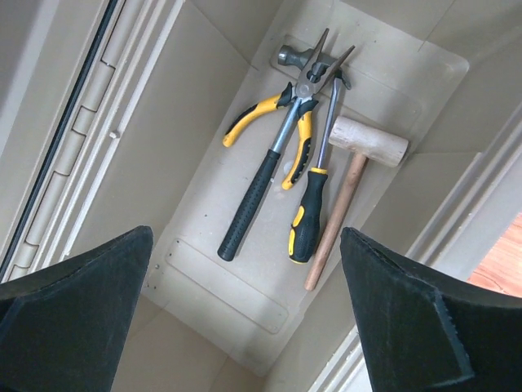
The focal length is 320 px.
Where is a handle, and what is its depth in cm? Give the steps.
Position in the image: (357, 163)
Opposite edges: (308, 290), (361, 154)
Apparent size = √((361 - 308)² + (290 - 154)²) = 146 px
Actual size ≈ 15.9 cm
Distance from the camera = focal length · actual size / apparent size = 320 · 15.9 / 146 = 34.8 cm
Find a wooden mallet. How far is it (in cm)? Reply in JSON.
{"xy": [370, 143], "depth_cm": 30.7}
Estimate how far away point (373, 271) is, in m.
0.11
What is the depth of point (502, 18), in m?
0.23
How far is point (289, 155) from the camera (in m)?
0.35
